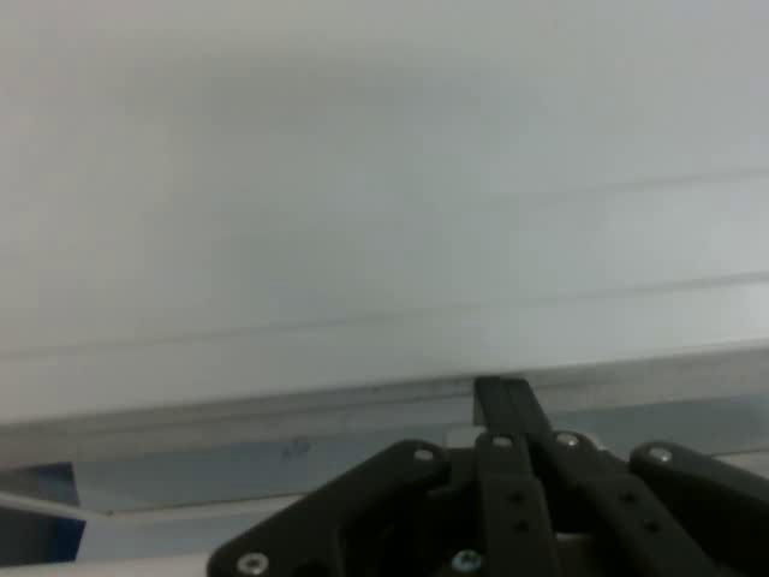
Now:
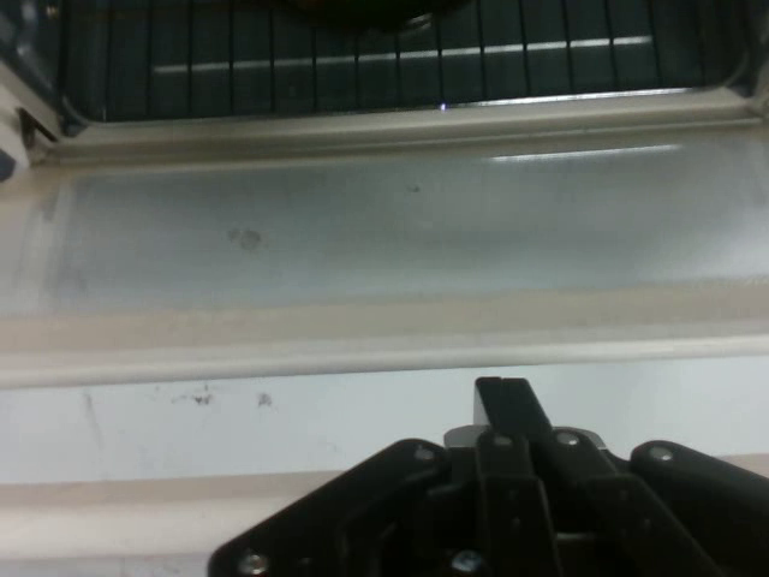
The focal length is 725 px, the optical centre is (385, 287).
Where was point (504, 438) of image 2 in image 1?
on the gripper
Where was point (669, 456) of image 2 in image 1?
on the gripper
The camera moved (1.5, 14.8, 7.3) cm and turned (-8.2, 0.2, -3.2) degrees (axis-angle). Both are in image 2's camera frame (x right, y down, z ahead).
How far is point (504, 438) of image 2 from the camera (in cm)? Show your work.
In image 1: it moves with the camera, so can't triangulate
Depth: about 13.8 cm
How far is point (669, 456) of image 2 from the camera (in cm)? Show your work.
In image 1: it moves with the camera, so can't triangulate
Depth: about 13.2 cm
